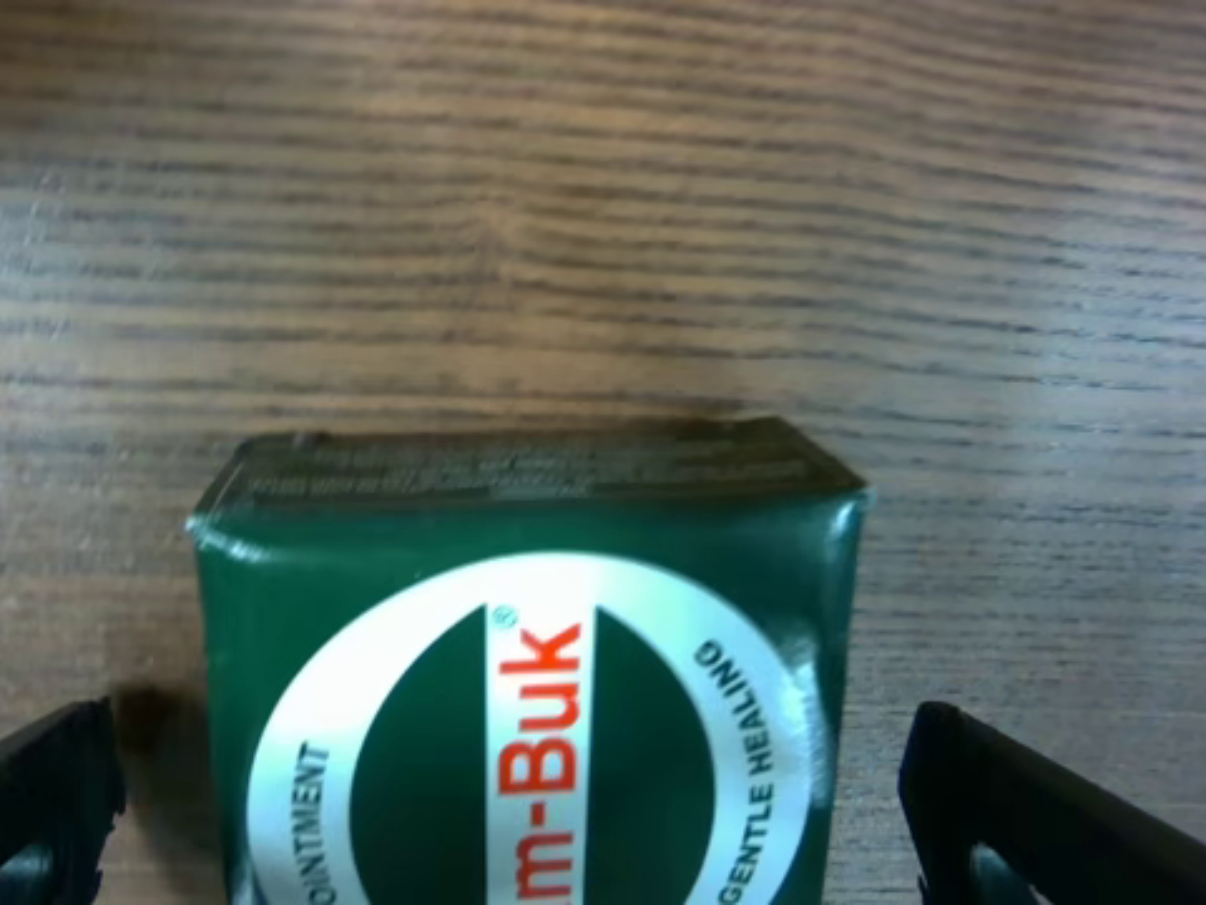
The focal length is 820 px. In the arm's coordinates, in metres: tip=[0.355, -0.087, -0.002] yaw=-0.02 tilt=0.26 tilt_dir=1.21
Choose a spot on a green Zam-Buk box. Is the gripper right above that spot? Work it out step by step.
Green Zam-Buk box: pixel (528, 614)
Where the gripper would land: (508, 743)
Offset right in the image ≈ 0.001 m
Offset up in the image ≈ 0.022 m
Image right, in the arm's axes = (cos(yaw), sin(yaw)) = (cos(-0.02), sin(-0.02)) = (1.000, -0.020)
Image up, in the arm's axes = (-sin(yaw), cos(yaw)) = (0.020, 1.000)
Move = offset right × image right + offset up × image up = 0.001 × (1.000, -0.020) + 0.022 × (0.020, 1.000) = (0.001, 0.022) m
New position = tip + move = (0.355, -0.087) + (0.001, 0.022) = (0.356, -0.065) m
Length of the move = √(0.001² + 0.022²) = 0.022 m
Lined up (within 0.02 m)? 0.022 ≥ 0.02, so no
